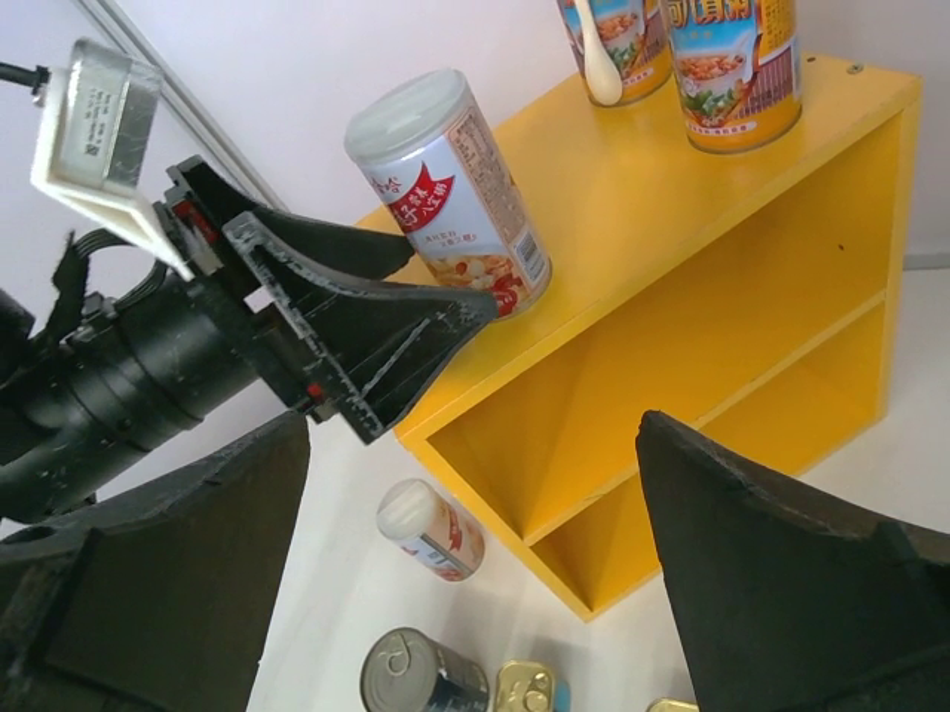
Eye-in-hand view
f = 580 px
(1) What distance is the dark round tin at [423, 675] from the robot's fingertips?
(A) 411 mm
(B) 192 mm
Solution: A
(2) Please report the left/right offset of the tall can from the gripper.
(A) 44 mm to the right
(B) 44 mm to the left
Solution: B
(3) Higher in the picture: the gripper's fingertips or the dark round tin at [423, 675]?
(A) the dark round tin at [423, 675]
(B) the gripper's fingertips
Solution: B
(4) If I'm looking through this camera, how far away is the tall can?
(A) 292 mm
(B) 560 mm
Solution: B
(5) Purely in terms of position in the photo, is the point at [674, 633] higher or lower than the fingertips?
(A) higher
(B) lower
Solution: B
